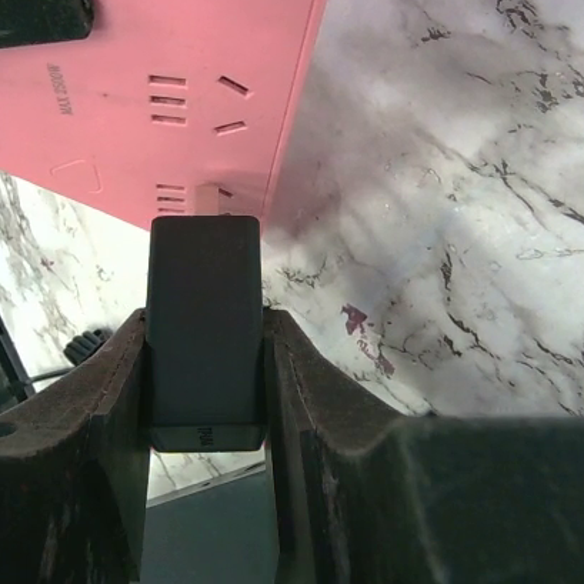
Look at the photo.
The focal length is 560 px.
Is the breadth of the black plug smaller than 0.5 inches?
Nope
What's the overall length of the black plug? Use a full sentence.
The actual length of the black plug is close to 2.1 inches.
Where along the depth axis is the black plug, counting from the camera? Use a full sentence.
The depth of the black plug is 4.9 inches.
